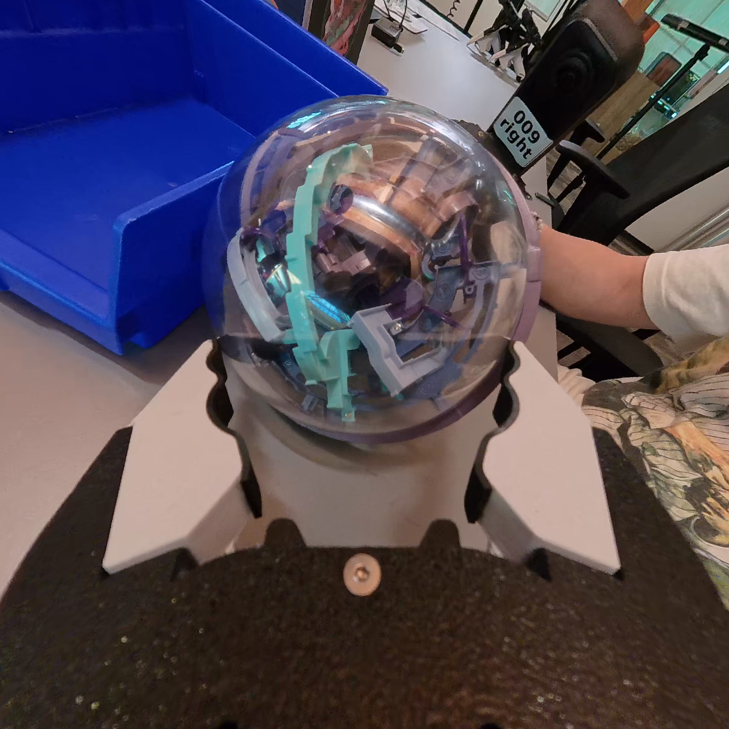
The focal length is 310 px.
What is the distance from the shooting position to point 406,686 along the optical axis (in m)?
0.039

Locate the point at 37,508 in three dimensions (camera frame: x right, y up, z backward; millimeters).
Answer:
(-144, -63, -135)

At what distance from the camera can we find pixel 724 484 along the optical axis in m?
0.257

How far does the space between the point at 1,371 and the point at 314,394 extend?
16.7 cm

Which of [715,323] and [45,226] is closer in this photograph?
[45,226]

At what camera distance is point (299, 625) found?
44mm

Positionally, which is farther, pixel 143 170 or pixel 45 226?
pixel 143 170

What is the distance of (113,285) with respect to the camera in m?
0.121

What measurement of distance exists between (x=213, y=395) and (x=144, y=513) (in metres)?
0.038

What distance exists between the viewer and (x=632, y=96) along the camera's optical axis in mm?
3648

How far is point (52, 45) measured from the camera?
216mm

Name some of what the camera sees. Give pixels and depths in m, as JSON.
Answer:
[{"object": "maze ball", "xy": [374, 276], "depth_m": 0.110}, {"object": "bare forearm", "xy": [591, 276], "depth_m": 0.375}]

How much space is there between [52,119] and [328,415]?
329 mm

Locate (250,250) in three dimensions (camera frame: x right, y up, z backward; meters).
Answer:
(-0.042, 0.042, -0.113)

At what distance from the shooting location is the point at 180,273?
0.518 ft

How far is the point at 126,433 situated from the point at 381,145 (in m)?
0.128

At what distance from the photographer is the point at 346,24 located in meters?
0.400

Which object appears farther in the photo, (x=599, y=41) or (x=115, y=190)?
(x=115, y=190)
